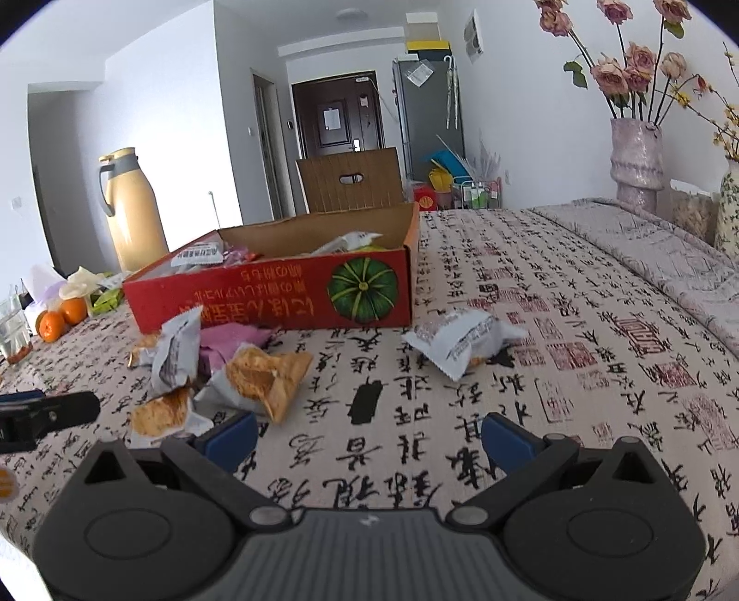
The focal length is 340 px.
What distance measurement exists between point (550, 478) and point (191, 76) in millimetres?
3397

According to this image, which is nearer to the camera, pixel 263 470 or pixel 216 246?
pixel 263 470

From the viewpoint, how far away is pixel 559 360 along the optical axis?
0.228 m

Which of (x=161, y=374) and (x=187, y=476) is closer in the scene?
(x=187, y=476)

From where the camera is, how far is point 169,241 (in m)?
2.801

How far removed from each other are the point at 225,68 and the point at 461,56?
203.2 centimetres

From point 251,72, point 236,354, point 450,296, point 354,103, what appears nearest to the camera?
point 236,354

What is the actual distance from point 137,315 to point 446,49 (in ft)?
11.229

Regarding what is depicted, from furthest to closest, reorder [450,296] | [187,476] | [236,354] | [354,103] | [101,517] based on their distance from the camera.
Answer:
[354,103], [450,296], [236,354], [187,476], [101,517]

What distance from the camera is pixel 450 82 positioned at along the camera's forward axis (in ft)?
7.960

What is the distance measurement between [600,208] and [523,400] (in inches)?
26.09

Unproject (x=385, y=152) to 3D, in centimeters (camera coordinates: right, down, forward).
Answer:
(6.0, -72.7, 124.0)

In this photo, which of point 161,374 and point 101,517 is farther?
point 161,374

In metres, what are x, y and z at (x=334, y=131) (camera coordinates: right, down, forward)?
(-0.512, -2.865, 4.234)

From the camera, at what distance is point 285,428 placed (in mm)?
205

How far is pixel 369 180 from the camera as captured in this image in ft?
4.112

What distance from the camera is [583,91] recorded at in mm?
756

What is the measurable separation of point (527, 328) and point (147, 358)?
35.2 cm

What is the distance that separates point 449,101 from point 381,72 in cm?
199.6

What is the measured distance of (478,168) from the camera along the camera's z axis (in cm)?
240.3

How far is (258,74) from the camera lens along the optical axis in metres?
2.852

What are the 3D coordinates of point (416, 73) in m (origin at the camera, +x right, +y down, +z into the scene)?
(0.407, -2.332, 2.413)

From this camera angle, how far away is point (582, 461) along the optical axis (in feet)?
0.234
